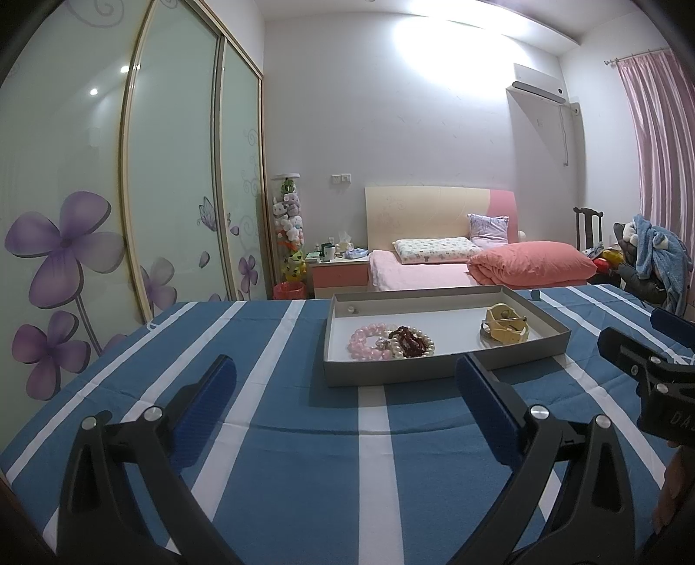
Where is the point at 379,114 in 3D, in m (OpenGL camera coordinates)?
(0.288, 1.500, -2.023)

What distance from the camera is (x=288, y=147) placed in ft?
6.959

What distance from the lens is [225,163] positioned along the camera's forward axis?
4.771 ft

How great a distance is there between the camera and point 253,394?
26.3cm

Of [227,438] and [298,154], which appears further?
[298,154]

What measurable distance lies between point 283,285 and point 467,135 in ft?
7.104

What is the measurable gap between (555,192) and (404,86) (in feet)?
6.396

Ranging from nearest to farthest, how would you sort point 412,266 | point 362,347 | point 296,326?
point 362,347 < point 296,326 < point 412,266

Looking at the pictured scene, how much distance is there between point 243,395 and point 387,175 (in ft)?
7.371

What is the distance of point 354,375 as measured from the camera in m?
0.267

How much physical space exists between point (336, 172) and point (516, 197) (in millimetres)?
1784

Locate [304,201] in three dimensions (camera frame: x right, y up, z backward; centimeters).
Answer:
(-37.6, 72.9, -225.9)

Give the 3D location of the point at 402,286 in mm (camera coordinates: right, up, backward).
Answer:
(311, -14, -1478)

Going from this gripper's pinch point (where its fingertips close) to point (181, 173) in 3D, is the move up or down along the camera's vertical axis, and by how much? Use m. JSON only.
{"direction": "up", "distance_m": 0.573}

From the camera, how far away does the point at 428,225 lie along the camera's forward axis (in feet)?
7.277

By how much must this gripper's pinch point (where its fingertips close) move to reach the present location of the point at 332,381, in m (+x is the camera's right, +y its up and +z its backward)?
(-0.016, -0.069, -0.140)

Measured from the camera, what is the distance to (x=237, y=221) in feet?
5.545

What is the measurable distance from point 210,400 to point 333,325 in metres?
0.336

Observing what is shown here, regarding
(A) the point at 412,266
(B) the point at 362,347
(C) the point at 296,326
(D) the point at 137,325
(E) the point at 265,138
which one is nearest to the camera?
(B) the point at 362,347

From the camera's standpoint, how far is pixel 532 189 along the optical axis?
2140 mm

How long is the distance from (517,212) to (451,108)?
1209mm

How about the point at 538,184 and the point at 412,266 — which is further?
the point at 538,184

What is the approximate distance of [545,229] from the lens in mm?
2240

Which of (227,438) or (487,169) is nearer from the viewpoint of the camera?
(227,438)

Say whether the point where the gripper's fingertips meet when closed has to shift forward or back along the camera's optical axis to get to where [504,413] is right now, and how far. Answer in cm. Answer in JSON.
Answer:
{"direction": "back", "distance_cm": 6.9}

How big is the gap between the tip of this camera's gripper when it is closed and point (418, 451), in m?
0.130

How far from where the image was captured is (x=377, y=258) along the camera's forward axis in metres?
2.076
